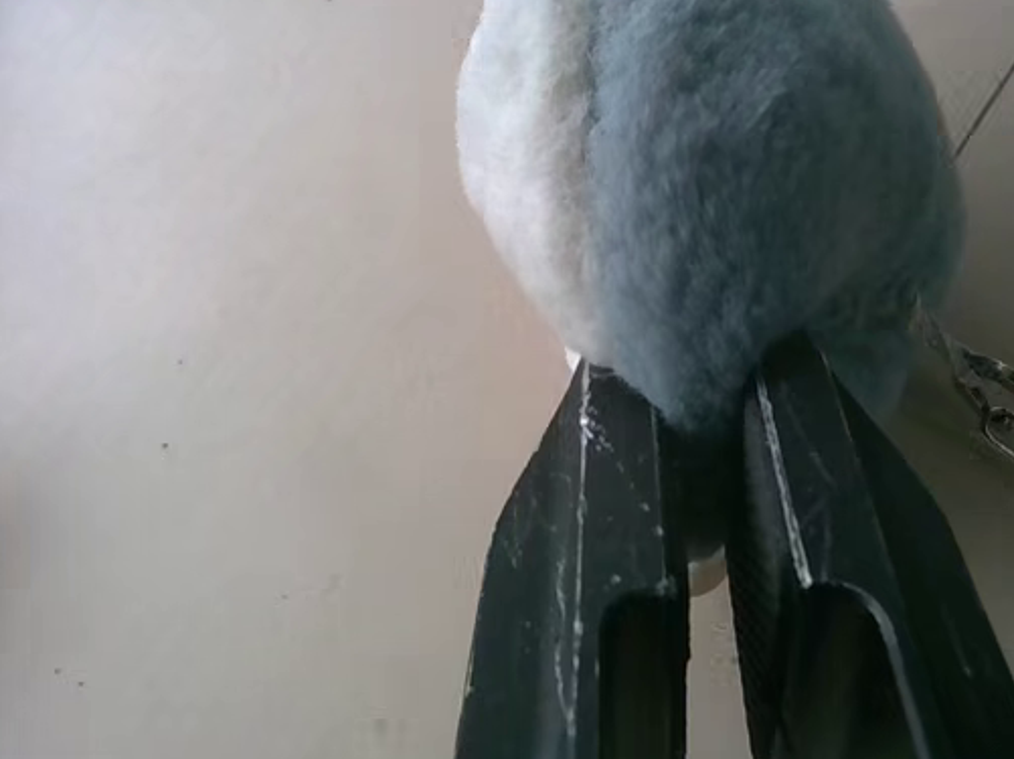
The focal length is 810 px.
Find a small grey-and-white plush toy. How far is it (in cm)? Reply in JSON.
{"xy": [709, 171], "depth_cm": 6.8}
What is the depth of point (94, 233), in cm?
17.8
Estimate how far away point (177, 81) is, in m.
0.19
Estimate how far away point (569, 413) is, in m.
0.07
